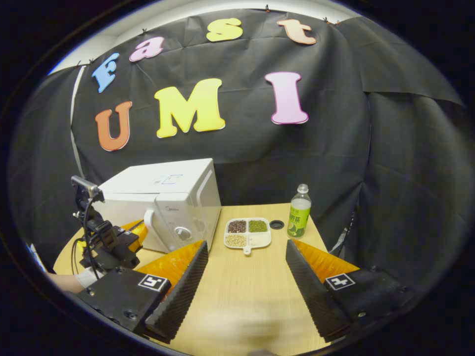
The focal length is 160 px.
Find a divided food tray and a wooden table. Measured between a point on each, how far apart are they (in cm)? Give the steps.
Divided food tray: pixel (248, 233), depth ≈ 52.6 cm
Wooden table: pixel (244, 291), depth ≈ 30.8 cm
Difference in the image plane ≈ 11.5 cm
Depth difference = 52.6 − 30.8 = 21.8 cm
Distance = √(difference in the image plane² + depth difference²) = √(11.5² + 21.8²) = 24.6 cm
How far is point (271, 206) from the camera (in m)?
0.70
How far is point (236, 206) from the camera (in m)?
0.72
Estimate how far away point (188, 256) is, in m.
0.11
